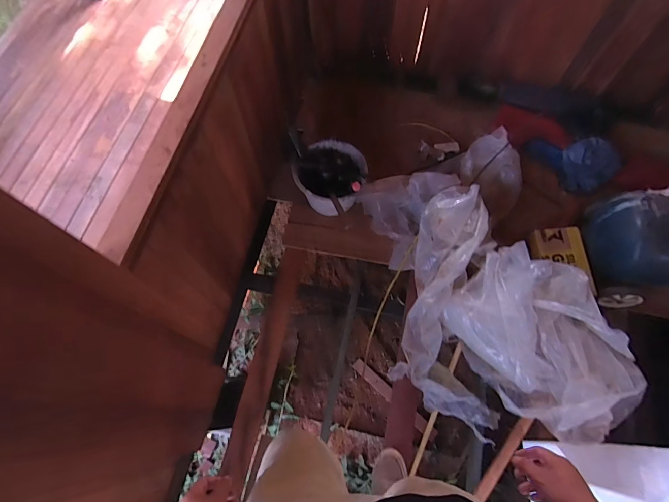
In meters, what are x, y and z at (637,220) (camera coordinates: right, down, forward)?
(0.948, -0.095, 1.151)

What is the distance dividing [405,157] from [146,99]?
1.478m

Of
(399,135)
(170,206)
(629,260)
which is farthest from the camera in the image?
(399,135)

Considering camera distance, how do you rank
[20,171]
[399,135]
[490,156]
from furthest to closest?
[20,171] → [399,135] → [490,156]

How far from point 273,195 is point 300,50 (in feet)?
2.422

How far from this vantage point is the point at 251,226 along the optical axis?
1.436 m

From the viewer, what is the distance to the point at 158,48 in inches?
89.72

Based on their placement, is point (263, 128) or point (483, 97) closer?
point (263, 128)

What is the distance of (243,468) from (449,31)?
74.00 inches

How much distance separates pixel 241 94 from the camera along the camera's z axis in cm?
115.4

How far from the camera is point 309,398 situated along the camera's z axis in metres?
2.074

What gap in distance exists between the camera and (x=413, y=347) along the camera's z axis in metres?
1.204

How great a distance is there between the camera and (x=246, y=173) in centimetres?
130.6

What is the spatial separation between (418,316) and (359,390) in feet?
3.540

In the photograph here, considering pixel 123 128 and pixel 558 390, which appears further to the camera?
pixel 123 128

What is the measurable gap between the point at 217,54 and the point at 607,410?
154.6 cm

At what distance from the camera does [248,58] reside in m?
1.162

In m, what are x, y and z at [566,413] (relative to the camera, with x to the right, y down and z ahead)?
(0.709, 0.499, 1.110)

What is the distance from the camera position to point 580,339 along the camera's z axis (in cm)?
115.1

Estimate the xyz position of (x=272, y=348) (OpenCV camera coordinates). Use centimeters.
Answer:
(-22.8, 35.6, 133.2)

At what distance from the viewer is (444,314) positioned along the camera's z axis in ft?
3.997

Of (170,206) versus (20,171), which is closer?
(170,206)

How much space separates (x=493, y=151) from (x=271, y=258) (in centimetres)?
151.7
